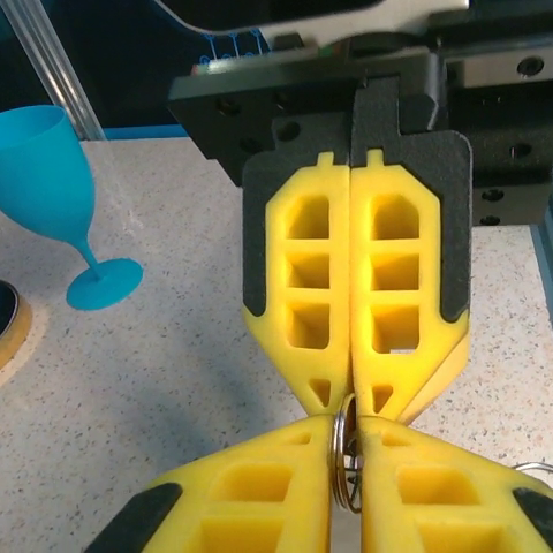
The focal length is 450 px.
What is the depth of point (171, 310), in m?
0.409
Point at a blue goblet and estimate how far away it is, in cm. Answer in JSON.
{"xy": [30, 164], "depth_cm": 32.3}
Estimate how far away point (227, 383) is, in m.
0.343
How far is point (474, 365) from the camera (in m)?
0.328
